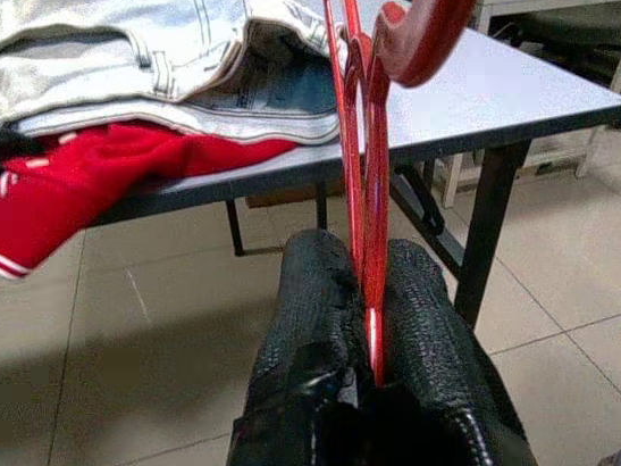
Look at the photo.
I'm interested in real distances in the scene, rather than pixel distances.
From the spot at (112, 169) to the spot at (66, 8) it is 8 inches.
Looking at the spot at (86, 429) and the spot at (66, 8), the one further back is the spot at (86, 429).
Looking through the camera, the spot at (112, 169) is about 10 inches away.
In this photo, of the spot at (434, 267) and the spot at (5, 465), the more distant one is the spot at (5, 465).
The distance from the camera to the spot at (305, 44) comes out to 12 inches.
